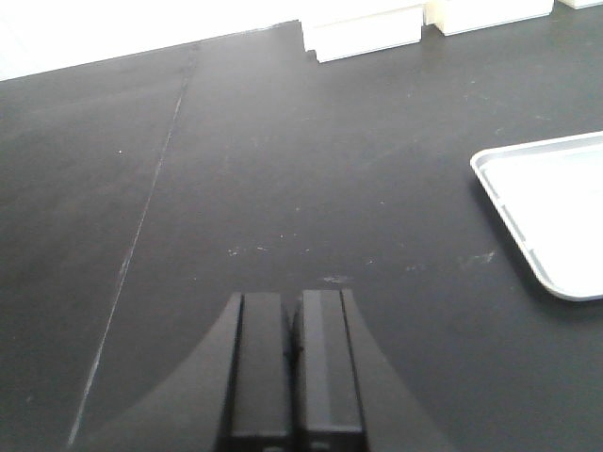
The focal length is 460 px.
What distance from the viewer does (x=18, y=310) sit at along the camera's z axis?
32.9 cm

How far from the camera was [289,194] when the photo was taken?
379 millimetres

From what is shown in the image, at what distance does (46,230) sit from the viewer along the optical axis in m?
0.404

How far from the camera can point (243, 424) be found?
75 mm

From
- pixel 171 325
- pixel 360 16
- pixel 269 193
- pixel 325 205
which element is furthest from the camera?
pixel 360 16

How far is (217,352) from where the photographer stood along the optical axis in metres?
0.087

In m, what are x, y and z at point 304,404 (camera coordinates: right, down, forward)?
(0.001, 0.032, 0.077)

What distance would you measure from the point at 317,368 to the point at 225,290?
231 mm

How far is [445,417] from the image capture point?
0.720ft

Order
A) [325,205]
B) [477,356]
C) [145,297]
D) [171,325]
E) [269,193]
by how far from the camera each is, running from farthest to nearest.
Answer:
[269,193]
[325,205]
[145,297]
[171,325]
[477,356]

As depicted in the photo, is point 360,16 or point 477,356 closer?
point 477,356

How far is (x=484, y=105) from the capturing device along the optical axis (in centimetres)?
43.0

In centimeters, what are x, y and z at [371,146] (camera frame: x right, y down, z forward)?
(6.7, -5.4, 41.2)

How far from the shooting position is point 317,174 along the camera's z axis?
39.4 cm

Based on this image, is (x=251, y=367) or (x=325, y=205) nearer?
(x=251, y=367)

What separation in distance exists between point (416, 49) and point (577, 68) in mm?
175

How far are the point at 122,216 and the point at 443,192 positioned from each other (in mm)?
264

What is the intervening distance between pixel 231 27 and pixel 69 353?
60.6 cm

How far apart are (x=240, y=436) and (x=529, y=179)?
31.7cm

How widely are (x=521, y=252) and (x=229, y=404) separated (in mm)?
257

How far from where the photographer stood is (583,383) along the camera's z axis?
220mm

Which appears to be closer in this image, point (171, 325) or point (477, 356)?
point (477, 356)

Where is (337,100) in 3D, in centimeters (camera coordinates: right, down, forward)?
(4.5, -11.4, 49.7)
